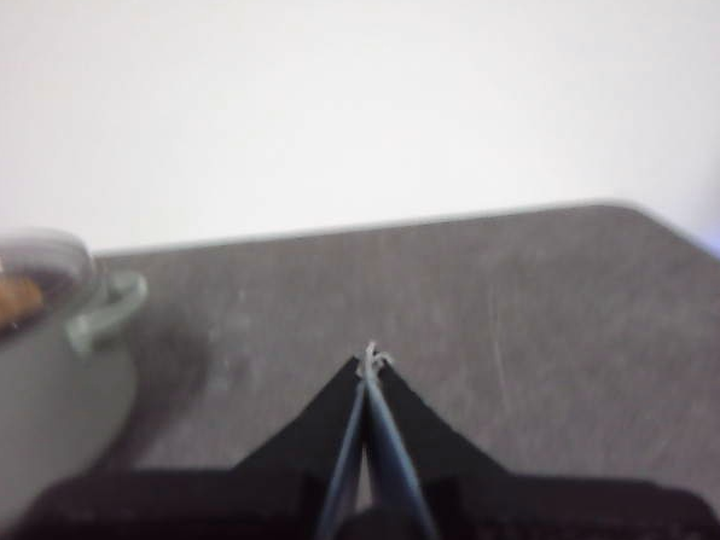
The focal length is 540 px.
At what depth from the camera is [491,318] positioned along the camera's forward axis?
1.751 feet

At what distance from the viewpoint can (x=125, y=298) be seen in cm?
37.6

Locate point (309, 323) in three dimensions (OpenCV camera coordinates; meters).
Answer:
(-0.051, 0.054, 0.559)

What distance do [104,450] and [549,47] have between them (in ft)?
2.155

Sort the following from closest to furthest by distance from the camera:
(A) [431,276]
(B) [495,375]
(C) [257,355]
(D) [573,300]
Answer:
1. (B) [495,375]
2. (C) [257,355]
3. (D) [573,300]
4. (A) [431,276]

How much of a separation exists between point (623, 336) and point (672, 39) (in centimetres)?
44.1

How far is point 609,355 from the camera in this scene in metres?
0.461

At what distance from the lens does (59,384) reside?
1.109 feet

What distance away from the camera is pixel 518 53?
0.690m

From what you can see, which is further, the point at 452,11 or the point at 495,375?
the point at 452,11

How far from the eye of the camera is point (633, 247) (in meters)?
0.655

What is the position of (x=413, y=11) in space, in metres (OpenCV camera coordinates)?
(0.066, -0.317, 0.664)

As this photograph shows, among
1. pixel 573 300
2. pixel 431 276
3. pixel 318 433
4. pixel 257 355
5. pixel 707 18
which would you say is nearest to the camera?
pixel 318 433

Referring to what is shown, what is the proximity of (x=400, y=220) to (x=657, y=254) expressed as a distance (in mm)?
335

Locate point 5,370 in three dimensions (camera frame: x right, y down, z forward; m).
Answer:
(-0.196, 0.056, 0.308)

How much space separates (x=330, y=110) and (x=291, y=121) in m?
0.053

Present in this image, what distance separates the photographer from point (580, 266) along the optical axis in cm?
61.8

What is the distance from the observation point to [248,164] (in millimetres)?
747

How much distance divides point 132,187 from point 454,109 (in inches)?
17.79

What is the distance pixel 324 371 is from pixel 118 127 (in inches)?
18.14

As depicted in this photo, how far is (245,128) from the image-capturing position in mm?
723

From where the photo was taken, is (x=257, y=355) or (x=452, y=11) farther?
(x=452, y=11)

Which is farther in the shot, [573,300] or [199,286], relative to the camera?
[199,286]
